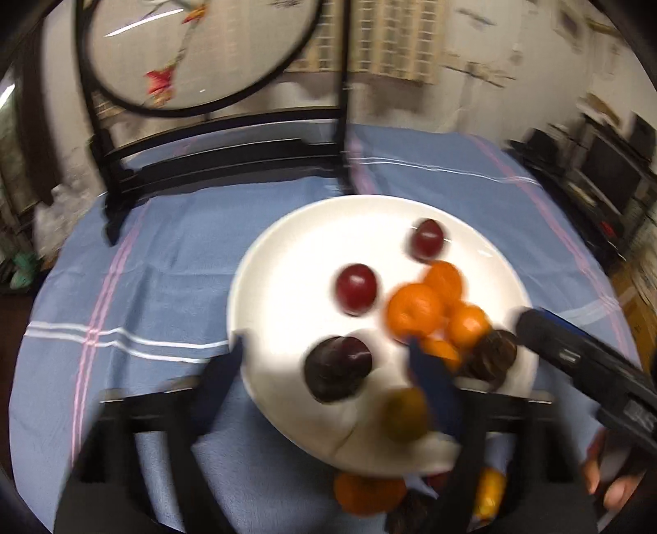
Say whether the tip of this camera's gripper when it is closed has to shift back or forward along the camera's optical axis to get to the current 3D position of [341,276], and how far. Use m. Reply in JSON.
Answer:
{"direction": "forward", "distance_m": 0.054}

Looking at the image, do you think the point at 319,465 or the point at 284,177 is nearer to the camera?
the point at 319,465

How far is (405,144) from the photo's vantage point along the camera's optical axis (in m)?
0.443

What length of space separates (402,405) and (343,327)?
83mm

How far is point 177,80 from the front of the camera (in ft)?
0.626

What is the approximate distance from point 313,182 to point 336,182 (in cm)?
3.3

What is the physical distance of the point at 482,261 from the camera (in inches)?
8.82

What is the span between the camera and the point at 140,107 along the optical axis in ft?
0.623

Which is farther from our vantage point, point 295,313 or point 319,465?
point 295,313

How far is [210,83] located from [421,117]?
95.7cm

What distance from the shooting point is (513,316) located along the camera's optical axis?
182 mm

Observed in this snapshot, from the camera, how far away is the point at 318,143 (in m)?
0.302

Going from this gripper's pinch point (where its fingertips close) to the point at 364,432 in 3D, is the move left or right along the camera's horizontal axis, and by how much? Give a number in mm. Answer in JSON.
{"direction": "right", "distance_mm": 26}

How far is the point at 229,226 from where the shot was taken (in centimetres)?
27.6

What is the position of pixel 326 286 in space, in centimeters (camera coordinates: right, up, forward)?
(0.1, -1.5, 21.8)

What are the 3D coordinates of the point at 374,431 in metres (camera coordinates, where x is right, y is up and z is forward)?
(0.032, -0.107, 0.140)

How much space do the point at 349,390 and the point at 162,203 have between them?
1.100 feet

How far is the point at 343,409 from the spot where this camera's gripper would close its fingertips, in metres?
0.064

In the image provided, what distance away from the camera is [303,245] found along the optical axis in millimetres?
235

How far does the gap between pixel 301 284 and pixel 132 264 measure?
0.665ft

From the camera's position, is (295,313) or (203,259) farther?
(203,259)

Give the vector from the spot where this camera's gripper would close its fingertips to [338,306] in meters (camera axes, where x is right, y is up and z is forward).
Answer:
(0.011, 0.005, 0.075)

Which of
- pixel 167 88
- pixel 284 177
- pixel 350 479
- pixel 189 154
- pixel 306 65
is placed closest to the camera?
pixel 350 479

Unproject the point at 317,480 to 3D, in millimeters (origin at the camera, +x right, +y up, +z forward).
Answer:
(-5, -139, 123)

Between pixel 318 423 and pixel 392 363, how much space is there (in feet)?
0.235

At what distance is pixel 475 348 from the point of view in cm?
13.9

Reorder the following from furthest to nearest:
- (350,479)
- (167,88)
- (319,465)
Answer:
(167,88)
(319,465)
(350,479)
